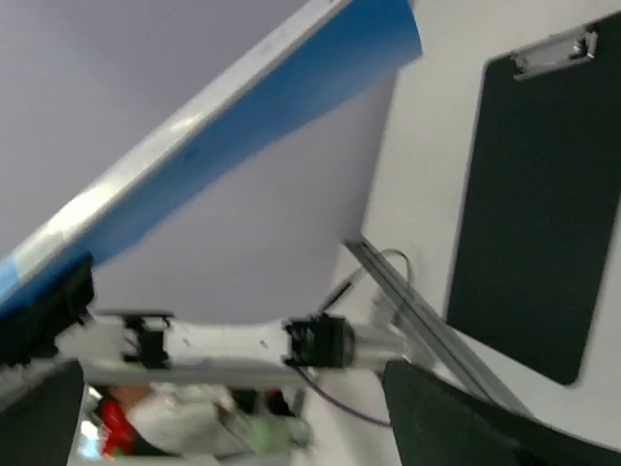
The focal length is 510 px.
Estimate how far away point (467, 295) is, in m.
0.58
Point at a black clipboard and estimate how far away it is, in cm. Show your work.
Position in the image: (557, 123)
Edge pixels: (519, 362), (572, 30)
Apparent size = √((572 - 519)² + (362 - 30)²) = 336 px
Physical size ≈ 30.5 cm
Distance = focal length · physical size / apparent size = 510 · 30.5 / 336 = 46.3 cm
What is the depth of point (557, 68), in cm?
45.9
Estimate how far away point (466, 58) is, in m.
0.61
